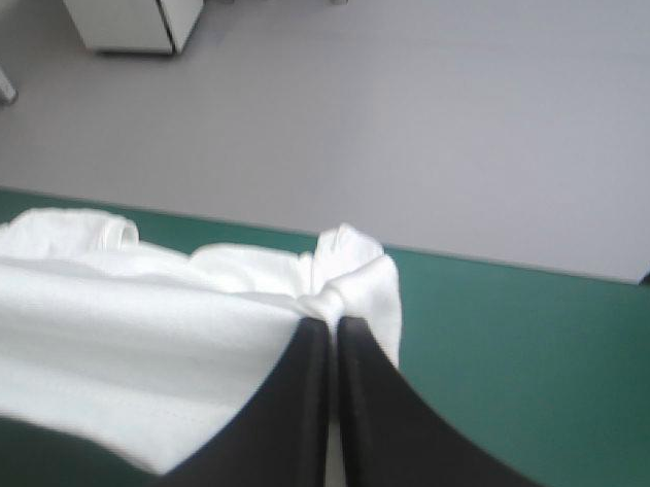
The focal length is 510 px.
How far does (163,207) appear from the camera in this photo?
0.591 meters

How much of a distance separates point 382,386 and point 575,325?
0.443 metres

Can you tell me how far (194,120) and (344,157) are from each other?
0.217m

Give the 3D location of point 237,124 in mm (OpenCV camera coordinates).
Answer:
(-118, -161, 680)

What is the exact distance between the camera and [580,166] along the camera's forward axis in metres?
0.611

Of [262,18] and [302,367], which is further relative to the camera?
[262,18]

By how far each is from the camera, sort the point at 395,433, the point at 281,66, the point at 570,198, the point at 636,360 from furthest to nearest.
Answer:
the point at 281,66, the point at 570,198, the point at 636,360, the point at 395,433

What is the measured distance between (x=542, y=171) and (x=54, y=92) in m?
0.675

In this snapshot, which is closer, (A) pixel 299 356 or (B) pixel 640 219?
(A) pixel 299 356

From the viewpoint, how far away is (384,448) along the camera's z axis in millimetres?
70

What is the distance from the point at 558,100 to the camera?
0.692 metres

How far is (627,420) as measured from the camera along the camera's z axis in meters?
0.423

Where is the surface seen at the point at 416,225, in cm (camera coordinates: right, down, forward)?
(10.1, -1.9, 56.1)

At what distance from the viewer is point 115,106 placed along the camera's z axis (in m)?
0.708

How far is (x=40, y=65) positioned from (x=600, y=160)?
0.803 metres

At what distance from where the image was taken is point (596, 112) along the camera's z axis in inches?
26.57

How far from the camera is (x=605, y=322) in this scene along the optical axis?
0.472 metres

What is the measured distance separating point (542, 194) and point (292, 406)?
57.0 centimetres

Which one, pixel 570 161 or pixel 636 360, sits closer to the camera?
pixel 636 360

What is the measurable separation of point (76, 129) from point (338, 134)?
351 mm

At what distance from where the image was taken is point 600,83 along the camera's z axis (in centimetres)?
71.3

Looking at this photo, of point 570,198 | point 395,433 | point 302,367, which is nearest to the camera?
point 395,433

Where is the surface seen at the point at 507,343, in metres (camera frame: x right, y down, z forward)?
(0.162, 0.088, 0.460)
